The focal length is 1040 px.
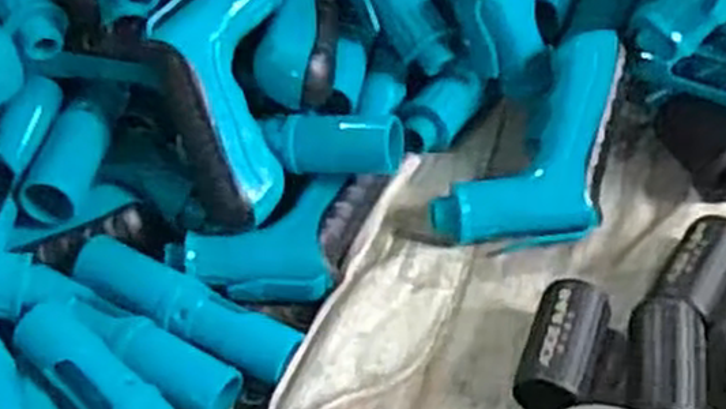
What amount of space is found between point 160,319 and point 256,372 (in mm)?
54

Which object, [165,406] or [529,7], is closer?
[165,406]

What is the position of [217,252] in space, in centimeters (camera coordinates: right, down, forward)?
(-7.5, 2.5, 53.0)

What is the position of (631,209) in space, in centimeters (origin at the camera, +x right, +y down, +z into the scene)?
(14.7, 0.3, 57.1)

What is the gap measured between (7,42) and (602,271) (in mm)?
322

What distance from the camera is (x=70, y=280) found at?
49.7cm

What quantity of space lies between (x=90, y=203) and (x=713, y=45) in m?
0.340

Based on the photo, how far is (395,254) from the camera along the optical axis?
1.802 ft

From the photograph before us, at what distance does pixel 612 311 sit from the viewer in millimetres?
507

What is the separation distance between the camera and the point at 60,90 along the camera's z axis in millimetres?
569

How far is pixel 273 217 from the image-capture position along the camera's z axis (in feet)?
1.769

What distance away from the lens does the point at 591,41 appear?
55.9cm

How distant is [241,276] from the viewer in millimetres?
532

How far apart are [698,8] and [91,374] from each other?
13.83 inches

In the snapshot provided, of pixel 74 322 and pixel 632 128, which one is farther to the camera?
pixel 632 128

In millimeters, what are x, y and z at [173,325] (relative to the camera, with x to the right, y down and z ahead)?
(-91, 58, 497)

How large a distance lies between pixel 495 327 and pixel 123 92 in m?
0.250

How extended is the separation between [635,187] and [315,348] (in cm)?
20.9

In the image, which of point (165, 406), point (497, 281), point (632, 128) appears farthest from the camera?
point (632, 128)

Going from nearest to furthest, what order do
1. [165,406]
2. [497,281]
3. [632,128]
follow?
[165,406], [497,281], [632,128]

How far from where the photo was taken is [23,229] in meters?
0.524

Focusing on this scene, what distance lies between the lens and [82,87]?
0.579m

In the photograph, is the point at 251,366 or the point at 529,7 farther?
the point at 529,7
